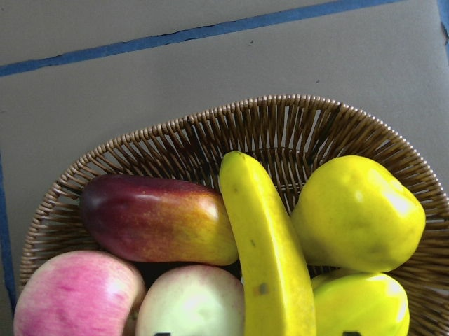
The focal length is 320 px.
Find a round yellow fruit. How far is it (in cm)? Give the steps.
Position in the image: (358, 220)
Endpoints: (352, 269), (365, 157)
Size in the image = √((365 − 352)² + (269 − 157)²) = 113 px
Physical size ≈ 7.0 cm
Depth = focal length × physical size ÷ size in the image = 320 × 7.0 ÷ 113 = 19.8 cm
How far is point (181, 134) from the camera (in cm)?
23.6
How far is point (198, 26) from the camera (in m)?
0.279
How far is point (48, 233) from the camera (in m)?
0.246
